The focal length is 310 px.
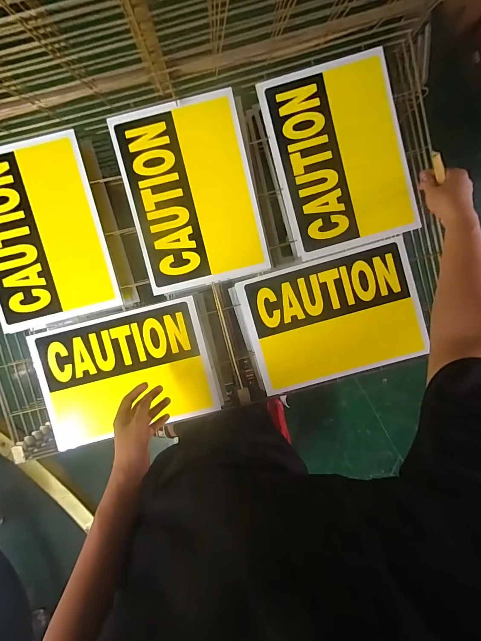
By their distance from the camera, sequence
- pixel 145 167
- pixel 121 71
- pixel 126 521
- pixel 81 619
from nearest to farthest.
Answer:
pixel 81 619
pixel 126 521
pixel 121 71
pixel 145 167

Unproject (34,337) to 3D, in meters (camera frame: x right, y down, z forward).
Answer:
(-0.424, 0.036, 0.644)

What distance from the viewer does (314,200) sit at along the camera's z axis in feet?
2.07

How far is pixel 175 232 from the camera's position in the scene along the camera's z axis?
638 millimetres

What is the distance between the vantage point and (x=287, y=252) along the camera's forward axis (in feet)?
2.39

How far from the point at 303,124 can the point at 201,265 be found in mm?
343

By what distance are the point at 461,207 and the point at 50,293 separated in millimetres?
762

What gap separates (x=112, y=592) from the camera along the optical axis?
38.0cm

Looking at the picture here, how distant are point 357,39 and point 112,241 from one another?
64.1 cm

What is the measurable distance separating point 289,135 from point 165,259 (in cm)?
34.6

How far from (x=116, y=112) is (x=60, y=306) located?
1.288 feet

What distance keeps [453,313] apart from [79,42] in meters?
0.62

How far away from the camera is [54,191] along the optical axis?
2.029ft

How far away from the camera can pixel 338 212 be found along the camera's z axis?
63.5 cm

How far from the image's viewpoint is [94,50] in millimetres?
451

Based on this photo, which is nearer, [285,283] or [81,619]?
[81,619]

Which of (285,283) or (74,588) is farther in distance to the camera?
(285,283)

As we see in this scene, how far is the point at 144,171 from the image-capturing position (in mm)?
623

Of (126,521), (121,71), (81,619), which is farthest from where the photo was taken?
(121,71)

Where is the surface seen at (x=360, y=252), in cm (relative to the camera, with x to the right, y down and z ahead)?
(24.7, -13.9, 64.1)

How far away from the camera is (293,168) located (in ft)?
2.05

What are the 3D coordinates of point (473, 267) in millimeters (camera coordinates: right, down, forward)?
(313, -71, 420)
